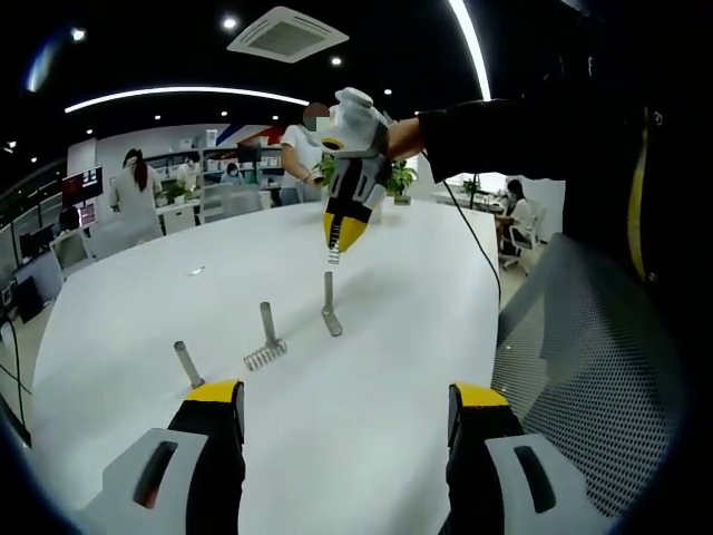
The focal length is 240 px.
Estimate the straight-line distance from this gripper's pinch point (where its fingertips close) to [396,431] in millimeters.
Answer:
98

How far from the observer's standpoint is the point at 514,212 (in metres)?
2.475

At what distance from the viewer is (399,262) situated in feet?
1.744

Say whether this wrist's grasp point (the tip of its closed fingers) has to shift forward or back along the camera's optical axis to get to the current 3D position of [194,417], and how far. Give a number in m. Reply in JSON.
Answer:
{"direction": "back", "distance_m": 0.058}

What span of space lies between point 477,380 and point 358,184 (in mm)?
272

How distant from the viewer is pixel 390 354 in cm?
26.1

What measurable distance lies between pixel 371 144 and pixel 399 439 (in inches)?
11.72

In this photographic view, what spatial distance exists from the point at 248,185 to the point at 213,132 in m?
3.681

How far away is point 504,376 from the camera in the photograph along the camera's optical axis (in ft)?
0.754

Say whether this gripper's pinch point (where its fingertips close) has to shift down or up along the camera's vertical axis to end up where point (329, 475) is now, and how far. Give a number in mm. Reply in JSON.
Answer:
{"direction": "down", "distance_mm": 91}

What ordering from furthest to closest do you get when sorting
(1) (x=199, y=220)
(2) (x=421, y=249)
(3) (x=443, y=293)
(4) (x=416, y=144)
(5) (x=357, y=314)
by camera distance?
(1) (x=199, y=220)
(2) (x=421, y=249)
(3) (x=443, y=293)
(5) (x=357, y=314)
(4) (x=416, y=144)

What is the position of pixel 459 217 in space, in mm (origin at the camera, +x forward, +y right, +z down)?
(1235, 624, -343)

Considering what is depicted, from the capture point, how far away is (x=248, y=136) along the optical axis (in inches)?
192.08

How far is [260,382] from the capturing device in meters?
0.213

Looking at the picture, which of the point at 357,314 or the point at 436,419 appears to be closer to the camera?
the point at 436,419

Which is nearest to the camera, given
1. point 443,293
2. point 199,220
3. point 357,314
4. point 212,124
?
point 357,314

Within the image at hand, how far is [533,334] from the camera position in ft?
0.769

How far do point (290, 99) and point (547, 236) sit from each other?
242.94 inches

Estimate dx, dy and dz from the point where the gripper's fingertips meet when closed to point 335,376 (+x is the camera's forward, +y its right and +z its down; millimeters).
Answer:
(115, -20, 45)

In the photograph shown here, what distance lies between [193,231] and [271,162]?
542.5 cm

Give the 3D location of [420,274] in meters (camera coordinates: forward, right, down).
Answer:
(0.473, 0.142, -0.005)

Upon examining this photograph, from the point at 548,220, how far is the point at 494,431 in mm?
5648

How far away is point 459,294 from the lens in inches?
15.69

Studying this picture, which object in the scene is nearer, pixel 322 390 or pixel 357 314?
pixel 322 390

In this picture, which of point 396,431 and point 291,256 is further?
point 291,256

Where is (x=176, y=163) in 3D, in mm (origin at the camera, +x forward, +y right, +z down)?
(3669, -3845, -2505)

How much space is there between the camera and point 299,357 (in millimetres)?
253
